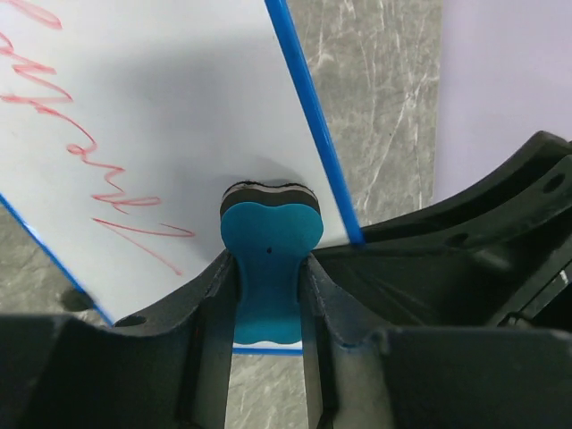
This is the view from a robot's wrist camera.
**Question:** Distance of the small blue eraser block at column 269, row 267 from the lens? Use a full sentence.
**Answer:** The small blue eraser block at column 269, row 267 appears at a camera distance of 13.4 cm.

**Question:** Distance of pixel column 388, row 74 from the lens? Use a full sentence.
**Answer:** Pixel column 388, row 74 appears at a camera distance of 45.9 cm.

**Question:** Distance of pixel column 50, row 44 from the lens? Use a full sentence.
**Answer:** Pixel column 50, row 44 appears at a camera distance of 13.4 cm.

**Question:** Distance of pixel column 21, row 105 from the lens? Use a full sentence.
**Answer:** Pixel column 21, row 105 appears at a camera distance of 15.6 cm.

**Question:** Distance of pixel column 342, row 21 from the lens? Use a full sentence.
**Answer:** Pixel column 342, row 21 appears at a camera distance of 39.2 cm.

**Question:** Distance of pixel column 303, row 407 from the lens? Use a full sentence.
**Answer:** Pixel column 303, row 407 appears at a camera distance of 48.1 cm.

